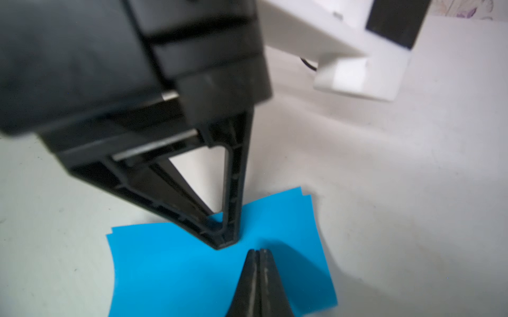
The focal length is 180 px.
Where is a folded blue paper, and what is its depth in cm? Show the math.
Position in the image: (178, 269)
Endpoints: (113, 292), (322, 247)
Size in the image = sqrt((322 - 113)^2 + (292 - 247)^2) = 214 px
Real size ≈ 12.2 cm
Distance = focal length * real size / size in the image = 180 * 12.2 / 214 = 10.3 cm
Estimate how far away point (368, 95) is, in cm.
8.0
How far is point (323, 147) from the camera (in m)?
0.141
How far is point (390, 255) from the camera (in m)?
0.098
